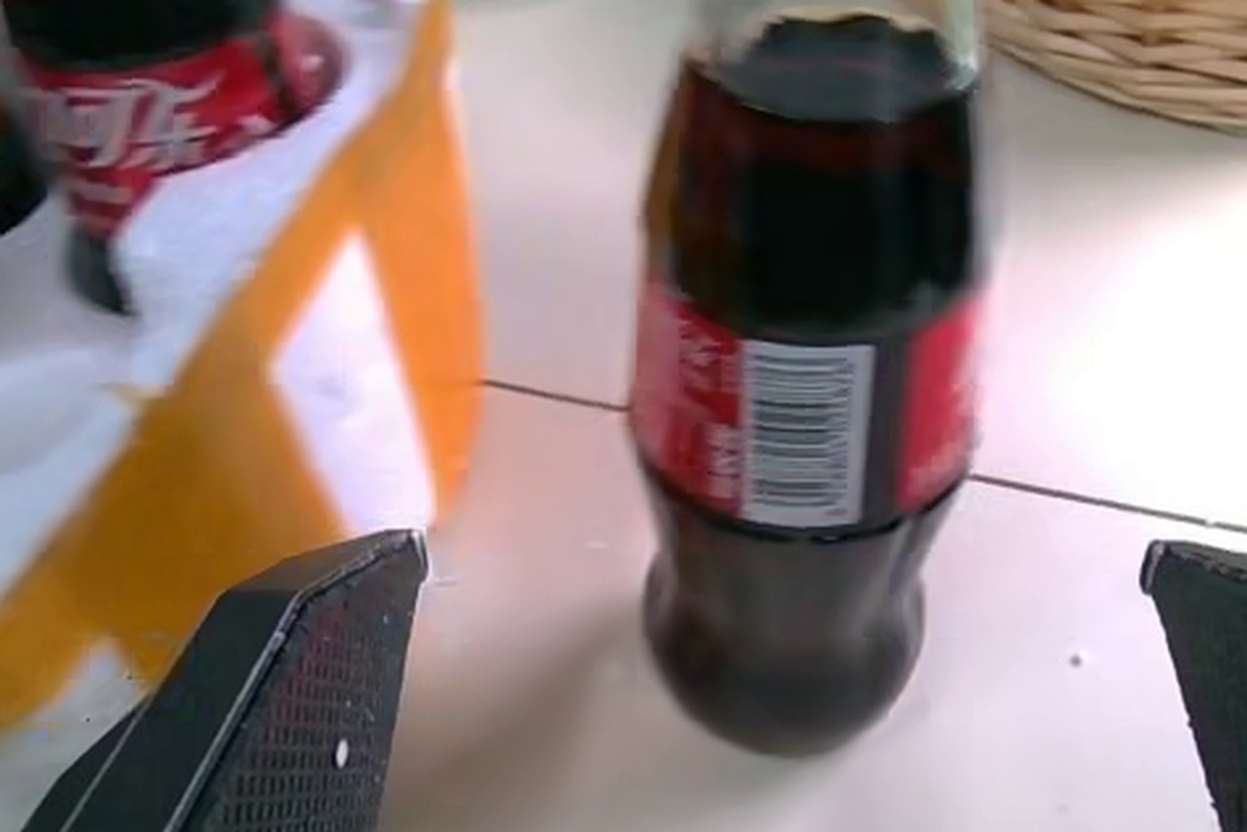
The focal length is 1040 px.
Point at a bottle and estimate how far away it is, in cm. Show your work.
Position in the image: (803, 385)
Endpoints: (639, 304), (978, 322)
Size in pixels = sqrt((978 - 639)^2 + (322 - 304)^2) = 339 px
Physical size: about 4.5 cm
Depth = focal length * physical size / size in pixels = 1040 * 4.5 / 339 = 13.8 cm
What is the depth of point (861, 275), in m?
0.124
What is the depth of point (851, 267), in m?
0.124
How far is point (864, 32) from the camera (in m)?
0.116
